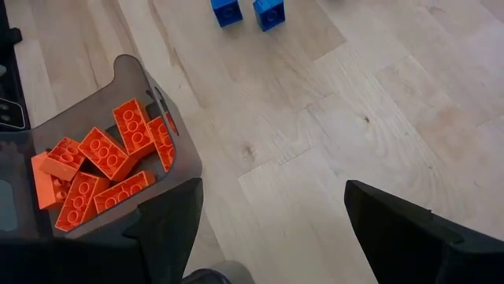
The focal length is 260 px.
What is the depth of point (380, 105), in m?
0.273
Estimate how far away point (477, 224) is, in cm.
22.9
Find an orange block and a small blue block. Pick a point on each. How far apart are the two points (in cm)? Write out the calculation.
Orange block: at (104, 151), depth ≈ 29.5 cm
Small blue block: at (270, 12), depth ≈ 30.6 cm
Gap in the image plane ≈ 25.5 cm
Depth gap = 30.6 − 29.5 = 1.1 cm
Straight-line distance = √(gap in the image plane² + depth gap²) = √(25.5² + 1.1²) = 25.5 cm
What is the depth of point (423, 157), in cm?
25.1
